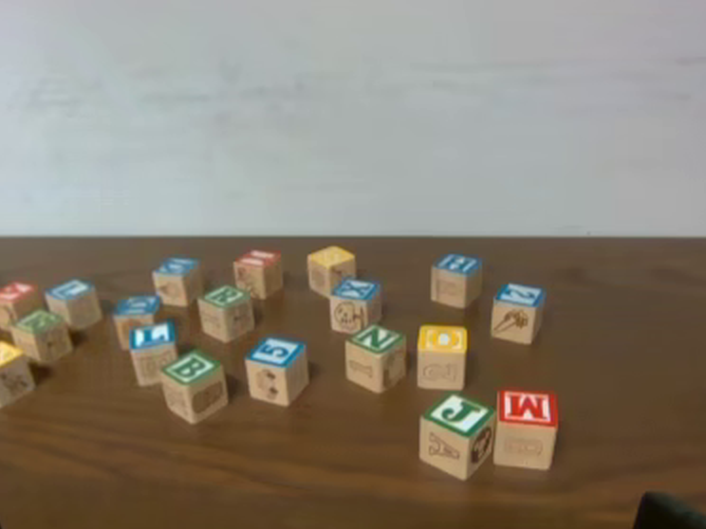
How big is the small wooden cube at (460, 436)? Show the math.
Physical size ≈ 4.1 cm
Edges: (422, 417), (490, 451)
Apparent size = √((490 − 422)² + (451 − 417)²) = 76 px
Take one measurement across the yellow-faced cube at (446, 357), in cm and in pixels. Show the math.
Physical size ≈ 2.9 cm
Edges: (418, 357), (465, 357)
Apparent size = 465 − 418 = 47 px
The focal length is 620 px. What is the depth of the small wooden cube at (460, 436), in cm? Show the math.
Distance = focal length × physical size ÷ apparent size = 620 × 4.1 ÷ 76 = 33.4 cm
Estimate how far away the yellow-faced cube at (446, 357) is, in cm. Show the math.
Distance = focal length × physical size ÷ apparent size = 620 × 2.9 ÷ 47 = 38.3 cm
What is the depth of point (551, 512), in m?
0.306
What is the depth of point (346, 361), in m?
0.434
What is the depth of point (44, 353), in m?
0.458
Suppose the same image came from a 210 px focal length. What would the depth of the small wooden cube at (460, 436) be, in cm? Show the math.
Distance = focal length × physical size ÷ apparent size = 210 × 4.1 ÷ 76 = 11.3 cm
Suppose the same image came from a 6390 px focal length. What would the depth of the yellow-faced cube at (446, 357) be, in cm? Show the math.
Distance = focal length × physical size ÷ apparent size = 6390 × 2.9 ÷ 47 = 394.3 cm
